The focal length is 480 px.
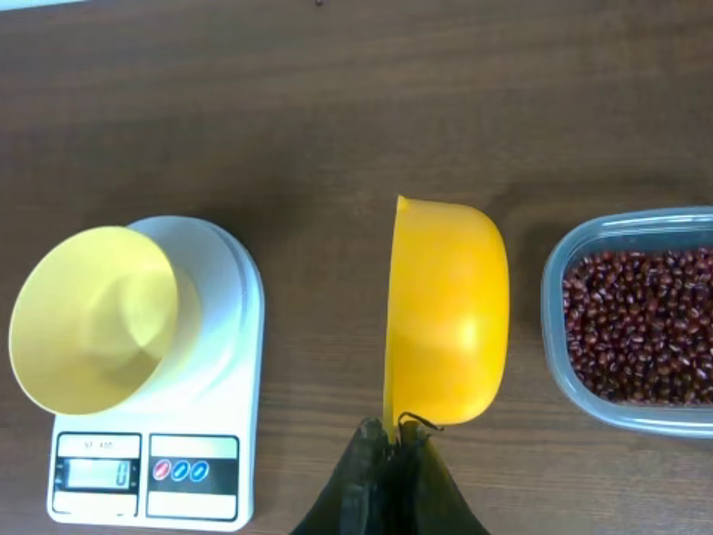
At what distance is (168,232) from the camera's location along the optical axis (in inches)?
14.64

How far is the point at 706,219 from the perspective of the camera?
0.250 m

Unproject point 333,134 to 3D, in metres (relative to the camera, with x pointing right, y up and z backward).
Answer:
(-0.019, 0.112, -0.411)

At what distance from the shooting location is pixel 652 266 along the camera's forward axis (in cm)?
27.7

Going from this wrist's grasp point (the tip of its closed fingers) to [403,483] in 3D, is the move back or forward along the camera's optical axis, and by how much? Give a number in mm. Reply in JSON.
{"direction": "back", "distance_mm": 23}

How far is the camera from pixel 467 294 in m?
0.099

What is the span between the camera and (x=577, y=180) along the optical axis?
34.9cm

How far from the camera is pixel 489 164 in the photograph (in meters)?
0.370

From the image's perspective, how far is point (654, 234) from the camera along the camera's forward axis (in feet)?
0.865

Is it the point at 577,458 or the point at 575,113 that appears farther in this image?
the point at 575,113

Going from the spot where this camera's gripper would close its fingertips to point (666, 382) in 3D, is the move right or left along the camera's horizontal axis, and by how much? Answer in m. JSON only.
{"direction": "right", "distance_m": 0.169}

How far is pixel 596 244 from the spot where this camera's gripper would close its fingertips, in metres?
0.229

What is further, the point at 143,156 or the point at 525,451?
the point at 143,156

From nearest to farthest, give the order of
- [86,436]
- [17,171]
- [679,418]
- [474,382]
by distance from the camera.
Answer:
[474,382] → [679,418] → [86,436] → [17,171]

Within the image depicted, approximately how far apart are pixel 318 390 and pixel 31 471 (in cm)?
23.5

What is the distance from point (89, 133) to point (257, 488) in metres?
0.360

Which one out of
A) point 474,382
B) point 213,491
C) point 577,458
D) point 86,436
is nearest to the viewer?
point 474,382

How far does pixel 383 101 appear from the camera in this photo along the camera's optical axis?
1.340 feet

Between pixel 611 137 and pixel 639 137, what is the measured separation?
0.067 feet

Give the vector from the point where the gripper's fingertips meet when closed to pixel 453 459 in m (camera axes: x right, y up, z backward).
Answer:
(0.057, -0.093, -0.222)

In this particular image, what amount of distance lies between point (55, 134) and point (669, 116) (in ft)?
1.782

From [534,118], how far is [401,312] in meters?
0.328

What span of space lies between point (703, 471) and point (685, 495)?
0.061 feet

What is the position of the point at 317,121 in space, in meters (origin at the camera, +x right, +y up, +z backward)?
(-0.033, 0.126, -0.419)

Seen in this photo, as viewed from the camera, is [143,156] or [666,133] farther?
[143,156]

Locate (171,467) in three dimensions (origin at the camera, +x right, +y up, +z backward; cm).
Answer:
(-12.7, -13.8, -34.3)

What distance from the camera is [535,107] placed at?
37.4cm
